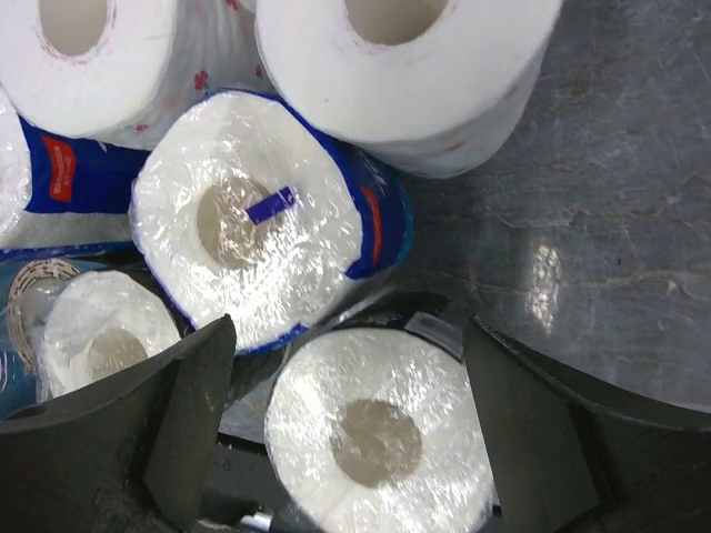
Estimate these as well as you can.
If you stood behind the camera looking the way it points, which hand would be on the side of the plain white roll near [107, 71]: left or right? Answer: left
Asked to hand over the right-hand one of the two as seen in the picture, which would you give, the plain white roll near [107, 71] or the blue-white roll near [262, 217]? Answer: the blue-white roll
